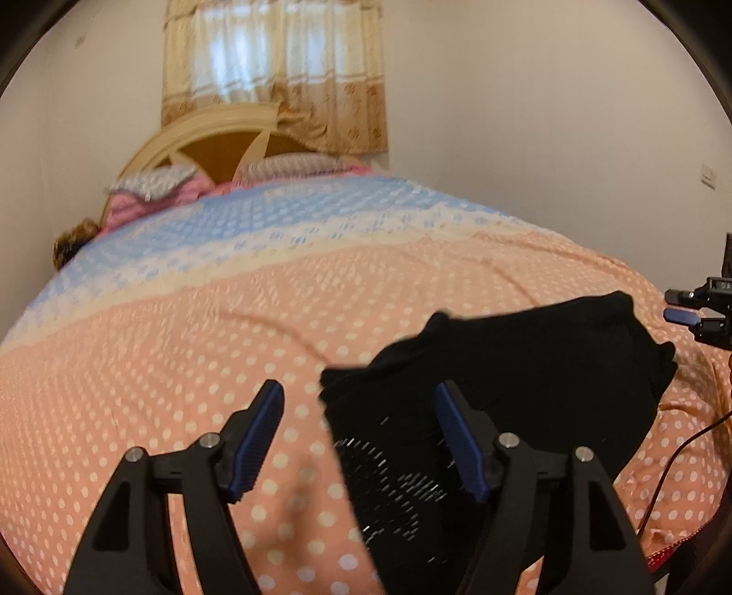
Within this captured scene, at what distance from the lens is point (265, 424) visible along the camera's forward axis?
9.4 cm

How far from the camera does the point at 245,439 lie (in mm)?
78

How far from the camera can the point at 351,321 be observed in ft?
0.811

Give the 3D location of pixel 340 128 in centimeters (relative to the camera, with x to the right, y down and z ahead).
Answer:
(-11.5, -123.7, 158.9)

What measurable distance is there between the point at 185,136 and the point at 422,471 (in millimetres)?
1961

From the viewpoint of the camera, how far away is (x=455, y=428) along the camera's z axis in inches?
3.53

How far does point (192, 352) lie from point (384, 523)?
0.225 meters

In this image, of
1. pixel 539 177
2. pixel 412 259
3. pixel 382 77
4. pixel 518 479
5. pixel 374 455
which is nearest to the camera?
pixel 518 479

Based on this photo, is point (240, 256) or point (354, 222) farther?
point (354, 222)

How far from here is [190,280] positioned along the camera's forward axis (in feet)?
1.284

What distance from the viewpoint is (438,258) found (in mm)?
386

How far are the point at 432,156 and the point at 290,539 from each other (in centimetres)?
230.1

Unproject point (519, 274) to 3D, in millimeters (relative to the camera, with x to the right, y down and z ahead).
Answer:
(210, -50, 321)

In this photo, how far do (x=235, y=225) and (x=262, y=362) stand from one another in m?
0.542

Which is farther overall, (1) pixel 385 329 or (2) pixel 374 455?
(1) pixel 385 329

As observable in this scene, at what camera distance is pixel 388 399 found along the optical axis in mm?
161

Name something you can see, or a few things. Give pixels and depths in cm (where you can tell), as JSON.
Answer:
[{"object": "orange polka-dot bedspread", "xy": [183, 348], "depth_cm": 25.0}, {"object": "wooden headboard", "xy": [215, 146], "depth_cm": 135.8}, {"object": "cable", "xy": [677, 453]}, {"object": "curtained window", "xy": [274, 68]}, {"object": "black pants", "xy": [526, 380]}]

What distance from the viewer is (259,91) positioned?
51.21 inches
